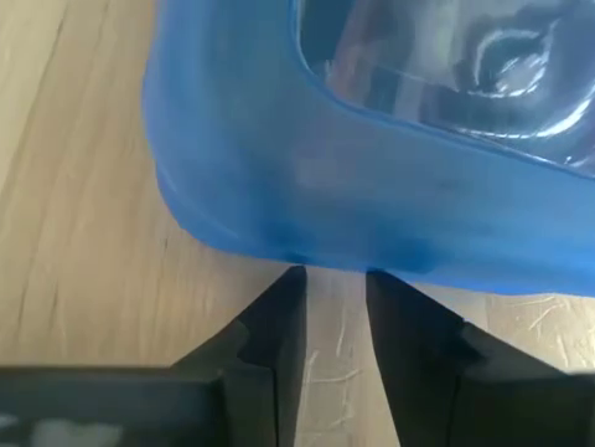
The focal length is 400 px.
Question: Which is farther from the spot the photo was taken from, point (196, 87) or point (73, 85)?
(A) point (73, 85)
(B) point (196, 87)
Answer: (A) point (73, 85)

Question: please estimate depth for point (101, 356)
(A) 0.8 in
(B) 6.9 in
(C) 3.4 in
(D) 1.7 in
Answer: (C) 3.4 in

Question: What's the distance between point (99, 145) and point (196, 87)?
(A) 2.7 in
(B) 9.7 in
(C) 5.1 in
(D) 1.4 in
Answer: (D) 1.4 in

Question: How distant is point (154, 277) from point (73, 85)?
(A) 2.1 in
(B) 1.5 in
Answer: (A) 2.1 in

Question: Looking at this photo, what's the depth of point (329, 255)?
(A) 6.8 in
(B) 2.0 in
(C) 1.1 in
(D) 3.7 in
Answer: (D) 3.7 in

